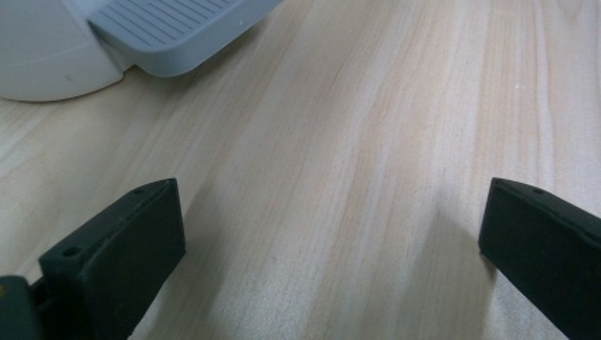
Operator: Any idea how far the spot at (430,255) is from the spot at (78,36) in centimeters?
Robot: 13.2 centimetres
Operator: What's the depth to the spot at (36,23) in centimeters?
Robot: 9.2 centimetres
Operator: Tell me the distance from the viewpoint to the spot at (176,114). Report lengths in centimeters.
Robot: 11.7 centimetres
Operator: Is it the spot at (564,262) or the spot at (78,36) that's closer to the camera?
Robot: the spot at (564,262)
